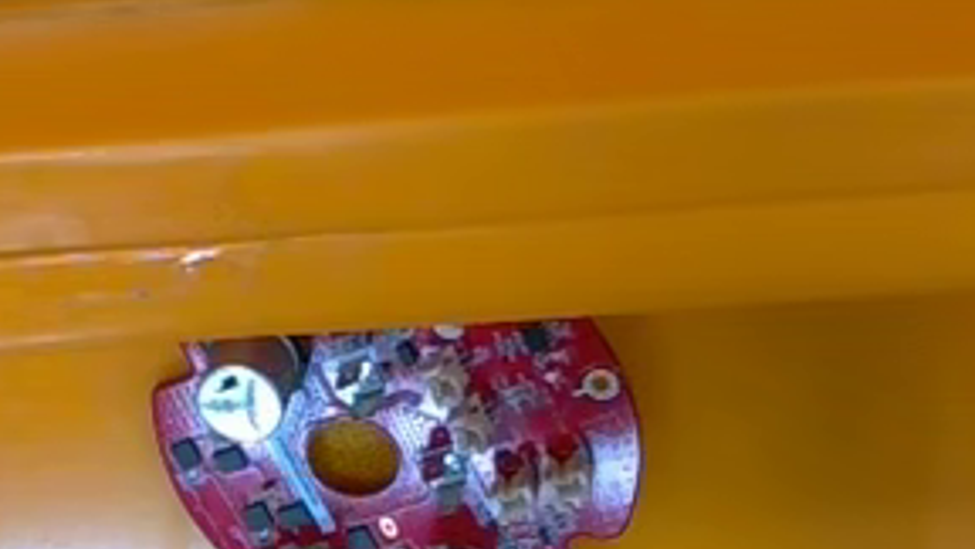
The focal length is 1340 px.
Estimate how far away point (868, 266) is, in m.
0.177
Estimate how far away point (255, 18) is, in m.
0.216
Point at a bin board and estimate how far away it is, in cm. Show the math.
Position in the image: (397, 486)
Endpoints: (194, 520), (640, 493)
Span in pixels = sqrt((640 - 194)^2 + (520 - 493)^2) = 447 px
Real span: about 8.7 cm
Distance from the camera = focal length * real span / span in pixels = 1340 * 8.7 / 447 = 26.1 cm
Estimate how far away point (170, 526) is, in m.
0.266
